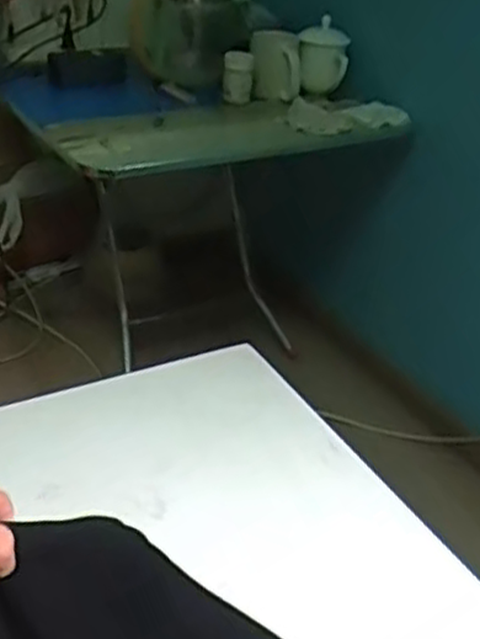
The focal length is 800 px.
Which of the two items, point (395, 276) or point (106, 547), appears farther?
point (395, 276)

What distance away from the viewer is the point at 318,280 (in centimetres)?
151.3

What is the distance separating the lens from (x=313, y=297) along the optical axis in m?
1.54

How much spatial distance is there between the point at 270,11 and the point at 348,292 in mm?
544

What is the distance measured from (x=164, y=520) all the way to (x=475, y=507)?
92.2 cm

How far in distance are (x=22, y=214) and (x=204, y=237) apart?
391 mm

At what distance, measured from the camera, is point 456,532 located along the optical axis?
4.702 ft

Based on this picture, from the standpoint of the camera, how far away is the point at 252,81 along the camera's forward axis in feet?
4.37

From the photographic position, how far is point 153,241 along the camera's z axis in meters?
1.71

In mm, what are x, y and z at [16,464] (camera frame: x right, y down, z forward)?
(-186, 121, 661)

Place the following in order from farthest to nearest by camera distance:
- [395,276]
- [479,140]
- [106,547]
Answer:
1. [395,276]
2. [479,140]
3. [106,547]

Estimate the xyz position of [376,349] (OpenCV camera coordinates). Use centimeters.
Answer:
(26.4, 5.7, 156.0)

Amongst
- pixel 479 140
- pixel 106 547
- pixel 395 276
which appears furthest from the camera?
pixel 395 276

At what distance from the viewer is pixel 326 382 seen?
1.62 metres

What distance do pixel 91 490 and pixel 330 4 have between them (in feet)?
3.56

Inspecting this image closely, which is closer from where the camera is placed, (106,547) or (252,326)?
(106,547)

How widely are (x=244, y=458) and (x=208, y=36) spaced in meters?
0.95

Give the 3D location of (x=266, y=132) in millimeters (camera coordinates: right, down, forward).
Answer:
(41, -292, 1234)

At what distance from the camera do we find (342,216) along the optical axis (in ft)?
4.58

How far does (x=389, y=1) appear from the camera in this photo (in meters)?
1.35

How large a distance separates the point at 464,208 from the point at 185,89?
52.8cm

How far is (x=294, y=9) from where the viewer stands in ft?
4.73

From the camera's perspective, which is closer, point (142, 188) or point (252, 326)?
point (142, 188)
